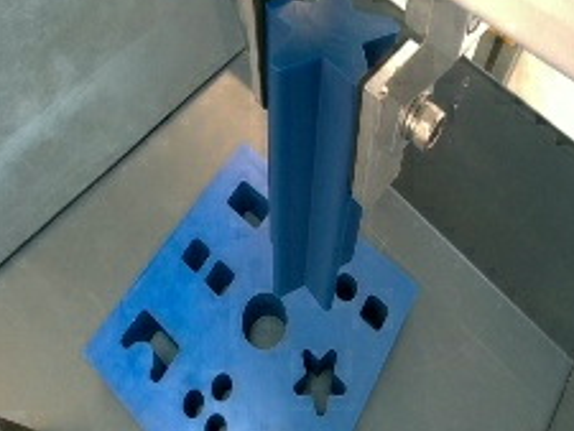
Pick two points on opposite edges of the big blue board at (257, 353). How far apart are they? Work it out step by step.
Actual size ≈ 22.4 cm
Opposite edges: (149, 268), (351, 428)
Apparent size = sqrt((351 - 149)^2 + (428 - 268)^2) = 258 px
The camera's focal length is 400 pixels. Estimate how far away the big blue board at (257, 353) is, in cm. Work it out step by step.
Depth = focal length * actual size / apparent size = 400 * 22.4 / 258 = 34.7 cm
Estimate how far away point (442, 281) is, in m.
0.449
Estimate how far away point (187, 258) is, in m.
0.411
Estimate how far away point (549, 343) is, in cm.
42.3
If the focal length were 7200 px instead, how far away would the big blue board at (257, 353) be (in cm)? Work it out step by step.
Depth = focal length * actual size / apparent size = 7200 * 22.4 / 258 = 625.1 cm
